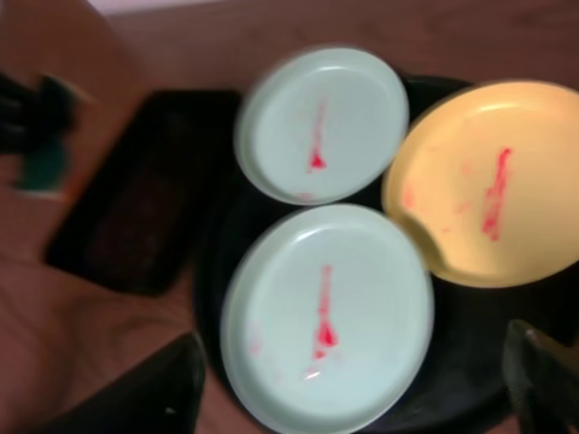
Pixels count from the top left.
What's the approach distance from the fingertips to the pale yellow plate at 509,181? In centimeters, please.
23.5 centimeters

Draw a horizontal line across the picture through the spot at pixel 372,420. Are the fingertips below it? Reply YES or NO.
NO

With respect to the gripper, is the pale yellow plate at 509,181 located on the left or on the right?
Right

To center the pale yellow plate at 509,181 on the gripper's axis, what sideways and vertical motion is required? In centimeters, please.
13.7 centimeters to the right, then 3.7 centimeters down

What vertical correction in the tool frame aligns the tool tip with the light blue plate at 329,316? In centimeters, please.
14.5 centimeters down

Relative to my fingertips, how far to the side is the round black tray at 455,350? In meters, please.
0.084 meters to the right

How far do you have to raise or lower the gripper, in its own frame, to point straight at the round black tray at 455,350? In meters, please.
0.143 meters down

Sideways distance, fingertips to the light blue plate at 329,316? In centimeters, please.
1.2 centimeters to the left

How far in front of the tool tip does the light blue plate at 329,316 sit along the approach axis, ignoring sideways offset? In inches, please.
7.7 inches

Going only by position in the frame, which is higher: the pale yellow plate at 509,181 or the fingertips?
The pale yellow plate at 509,181

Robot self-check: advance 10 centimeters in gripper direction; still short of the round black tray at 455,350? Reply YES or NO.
YES

